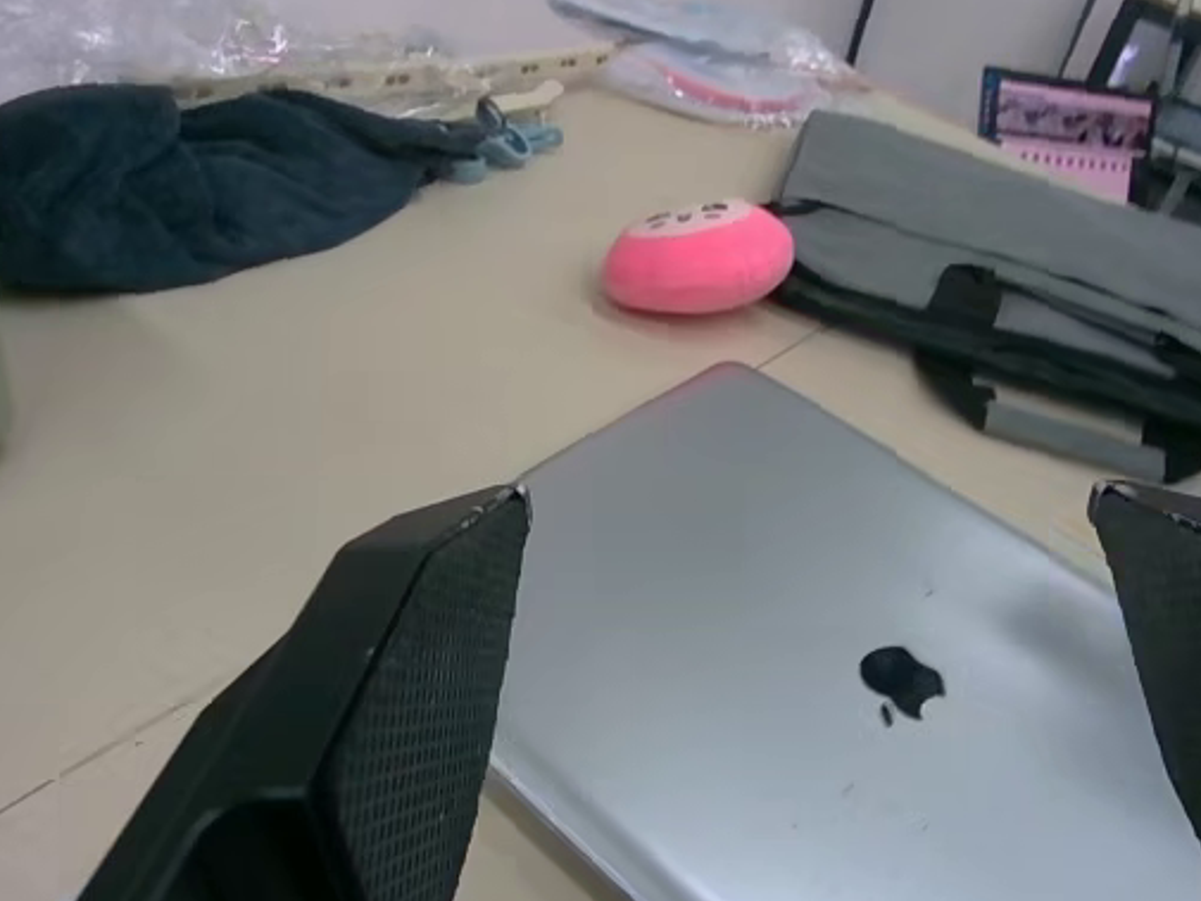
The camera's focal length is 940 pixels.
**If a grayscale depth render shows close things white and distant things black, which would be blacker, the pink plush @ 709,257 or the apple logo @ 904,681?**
the pink plush

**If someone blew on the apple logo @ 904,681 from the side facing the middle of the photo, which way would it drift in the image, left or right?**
right

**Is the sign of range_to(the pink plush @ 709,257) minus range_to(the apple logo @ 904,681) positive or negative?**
positive

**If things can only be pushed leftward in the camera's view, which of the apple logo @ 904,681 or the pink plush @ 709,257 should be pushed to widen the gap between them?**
the pink plush

